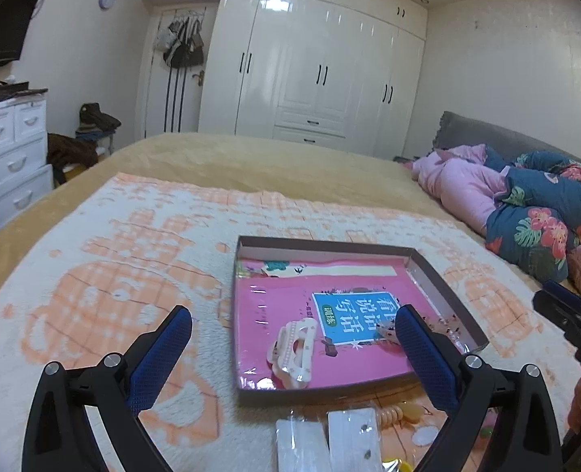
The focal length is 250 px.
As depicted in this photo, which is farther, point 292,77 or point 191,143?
point 292,77

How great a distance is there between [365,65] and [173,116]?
234.4 cm

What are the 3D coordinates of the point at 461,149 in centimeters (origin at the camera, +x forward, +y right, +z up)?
(134.4, 117.4, 60.3)

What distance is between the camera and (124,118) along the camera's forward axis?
2.208m

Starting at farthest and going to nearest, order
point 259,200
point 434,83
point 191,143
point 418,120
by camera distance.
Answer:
1. point 418,120
2. point 434,83
3. point 191,143
4. point 259,200

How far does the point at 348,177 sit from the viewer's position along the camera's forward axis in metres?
0.952

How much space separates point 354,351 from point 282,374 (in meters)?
0.095

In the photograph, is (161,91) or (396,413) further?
(161,91)

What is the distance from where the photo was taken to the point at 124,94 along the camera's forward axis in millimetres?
2017

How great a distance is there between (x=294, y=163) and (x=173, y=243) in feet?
2.429

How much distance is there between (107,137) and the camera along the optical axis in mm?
1632

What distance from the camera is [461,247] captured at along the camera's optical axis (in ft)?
1.806

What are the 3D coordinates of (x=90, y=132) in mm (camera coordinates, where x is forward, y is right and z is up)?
(1399, -1621, 842)

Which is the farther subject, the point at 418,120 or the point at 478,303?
the point at 418,120

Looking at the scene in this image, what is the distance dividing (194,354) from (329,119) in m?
2.678

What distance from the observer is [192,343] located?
0.215m

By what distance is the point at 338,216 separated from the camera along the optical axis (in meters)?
0.540

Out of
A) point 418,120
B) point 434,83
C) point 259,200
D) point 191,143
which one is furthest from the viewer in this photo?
point 418,120

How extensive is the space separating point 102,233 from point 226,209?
24.8 cm

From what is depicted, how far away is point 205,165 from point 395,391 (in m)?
0.777

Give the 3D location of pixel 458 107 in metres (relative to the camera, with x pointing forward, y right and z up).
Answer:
(1.764, 1.610, 1.252)

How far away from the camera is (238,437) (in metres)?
0.144

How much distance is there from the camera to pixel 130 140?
2521mm
